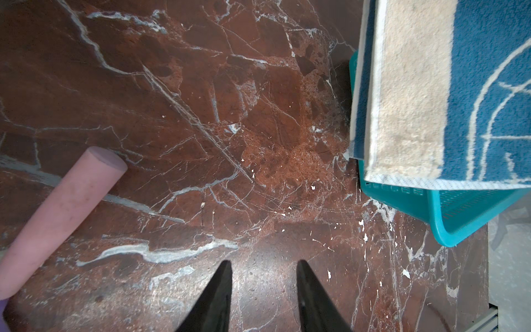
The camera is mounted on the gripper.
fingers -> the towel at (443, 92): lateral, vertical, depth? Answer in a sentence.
The displacement from the fingertips to the towel at (443, 92) in the end-effector frame is 0.154 metres to the right, 0.068 metres up and 0.104 metres forward.
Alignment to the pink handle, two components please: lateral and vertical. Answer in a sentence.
For the TCP to aim directly at the pink handle, the required in-plane correction is 0.111 metres to the left and 0.027 metres up.
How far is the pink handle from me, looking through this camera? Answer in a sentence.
Looking through the camera, the pink handle is about 0.121 metres away.
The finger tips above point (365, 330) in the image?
Yes.
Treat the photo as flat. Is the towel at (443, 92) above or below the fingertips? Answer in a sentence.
The towel at (443, 92) appears above the fingertips in the photo.
